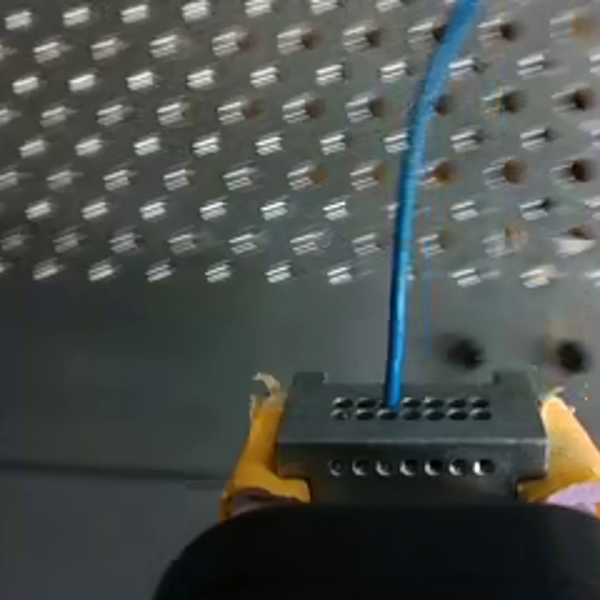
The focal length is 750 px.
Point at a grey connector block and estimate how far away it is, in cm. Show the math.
Position in the image: (448, 448)
Opposite edges: (278, 437), (543, 437)
Apparent size = 543 - 278 = 265 px
True size: about 4.2 cm
Distance = focal length * true size / apparent size = 750 * 4.2 / 265 = 11.9 cm
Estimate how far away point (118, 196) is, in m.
0.241
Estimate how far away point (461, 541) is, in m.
0.083
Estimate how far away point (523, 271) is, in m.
0.222
